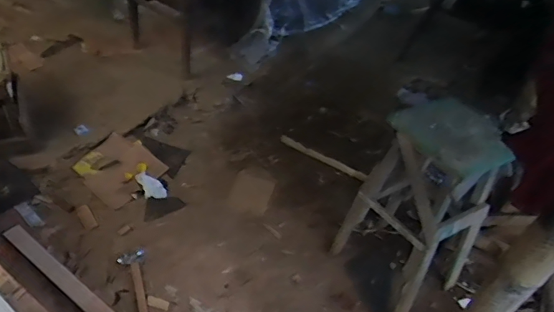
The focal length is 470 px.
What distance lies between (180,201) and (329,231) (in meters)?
0.646

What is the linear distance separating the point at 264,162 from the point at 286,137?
0.174 metres

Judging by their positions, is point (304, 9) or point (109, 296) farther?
point (304, 9)

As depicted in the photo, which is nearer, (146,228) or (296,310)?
(296,310)

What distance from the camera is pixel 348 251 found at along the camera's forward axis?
1864mm

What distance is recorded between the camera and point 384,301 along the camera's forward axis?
171.7 centimetres

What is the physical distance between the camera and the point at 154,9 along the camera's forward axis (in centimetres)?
244.1

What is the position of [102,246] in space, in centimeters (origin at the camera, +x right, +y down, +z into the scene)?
(-68.3, 35.3, 180.0)

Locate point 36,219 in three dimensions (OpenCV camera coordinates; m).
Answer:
(-0.960, 0.255, 1.823)

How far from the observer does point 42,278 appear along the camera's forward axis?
164.3 centimetres

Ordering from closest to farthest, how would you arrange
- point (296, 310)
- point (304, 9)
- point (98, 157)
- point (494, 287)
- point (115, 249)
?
point (494, 287) < point (296, 310) < point (115, 249) < point (98, 157) < point (304, 9)

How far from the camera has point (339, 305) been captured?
1696 mm

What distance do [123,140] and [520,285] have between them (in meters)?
1.656

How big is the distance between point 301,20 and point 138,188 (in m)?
1.414

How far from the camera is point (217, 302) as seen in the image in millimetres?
1708

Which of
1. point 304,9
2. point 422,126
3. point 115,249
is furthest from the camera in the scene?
point 304,9

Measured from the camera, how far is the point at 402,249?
1.843 metres

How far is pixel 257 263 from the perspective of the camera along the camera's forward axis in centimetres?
181.4

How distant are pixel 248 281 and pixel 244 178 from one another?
1.660ft

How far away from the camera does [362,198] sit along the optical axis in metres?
1.610

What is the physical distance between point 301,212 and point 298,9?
1.297 m

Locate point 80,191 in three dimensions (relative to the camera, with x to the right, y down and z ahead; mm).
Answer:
(-842, 151, 1962)

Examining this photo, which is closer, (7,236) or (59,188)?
(7,236)
